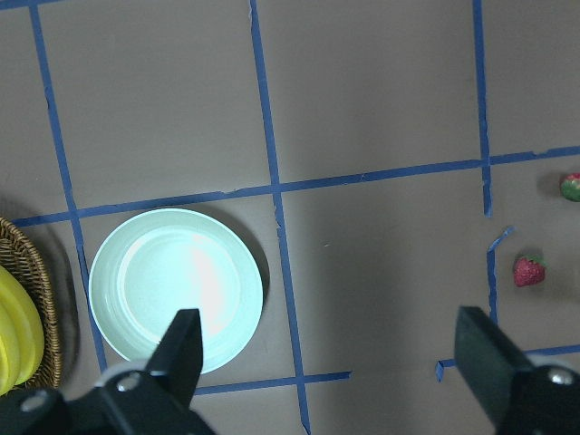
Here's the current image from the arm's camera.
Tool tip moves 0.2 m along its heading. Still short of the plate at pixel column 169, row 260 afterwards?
yes
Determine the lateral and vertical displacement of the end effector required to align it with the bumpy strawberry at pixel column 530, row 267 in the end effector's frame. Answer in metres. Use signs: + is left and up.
[-0.24, -0.08]
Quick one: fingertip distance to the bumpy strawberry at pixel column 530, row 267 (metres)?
0.40
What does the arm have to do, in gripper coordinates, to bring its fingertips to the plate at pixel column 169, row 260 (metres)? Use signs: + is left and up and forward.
[+0.17, -0.08, +0.32]
